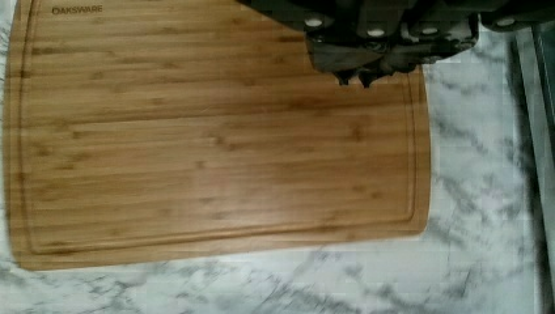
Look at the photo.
Is the gap between the camera and the spot at pixel 66,220 smaller than 0.28 m?
no

In this picture, how far from the camera is the spot at pixel 513,183? I need it in metres.
0.45

please estimate depth for the spot at pixel 214,279
I need it in metres.
0.40

what is distance of the spot at pixel 11,230 to the camera
I need it in metres.
0.38

Pick the farther one: the spot at pixel 519,117 or the spot at pixel 119,143.
spot at pixel 519,117

How far is the spot at pixel 214,279 away from the spot at pixel 513,183? I need it in metres.
0.34

Checking: how far is the spot at pixel 199,64 from my camera right now? I need it in metres.
0.41

What is the distance between the spot at pixel 519,117 and the spot at pixel 11,230, measured point to point? I need it in metres.
0.54

